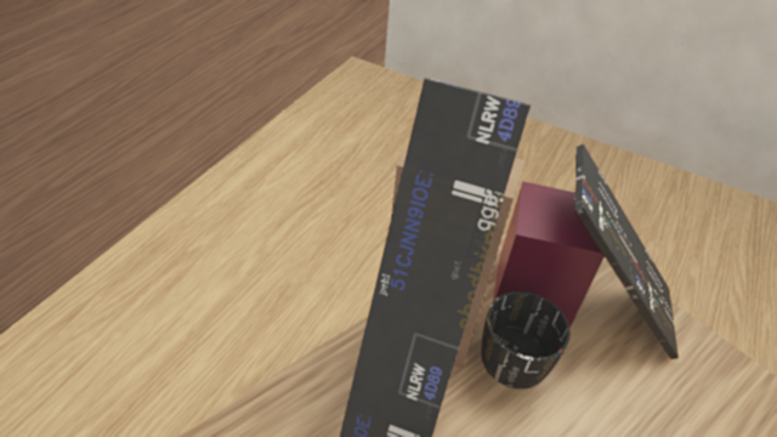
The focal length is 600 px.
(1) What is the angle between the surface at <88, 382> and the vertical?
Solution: around 90 degrees
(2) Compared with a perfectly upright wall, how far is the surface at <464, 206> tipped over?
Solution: around 26 degrees
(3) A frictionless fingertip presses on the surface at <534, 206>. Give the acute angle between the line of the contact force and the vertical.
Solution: around 0 degrees
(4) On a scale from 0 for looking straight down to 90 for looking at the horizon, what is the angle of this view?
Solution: around 46 degrees
